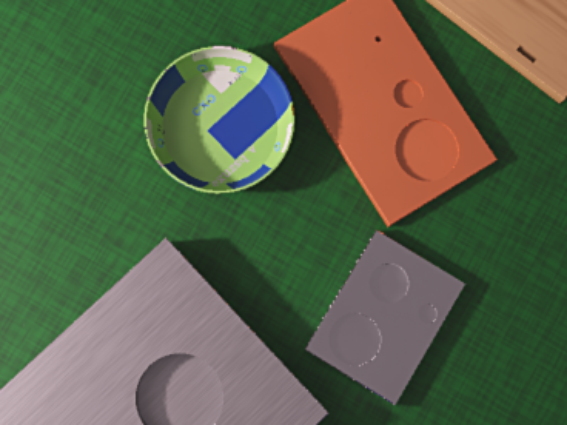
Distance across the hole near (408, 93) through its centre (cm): 2.0
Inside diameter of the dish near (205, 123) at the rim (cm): 9.4
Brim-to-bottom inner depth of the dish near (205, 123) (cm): 2.3
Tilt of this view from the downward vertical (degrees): 8
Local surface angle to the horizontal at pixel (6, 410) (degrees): 0
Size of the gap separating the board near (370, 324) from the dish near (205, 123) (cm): 7.7
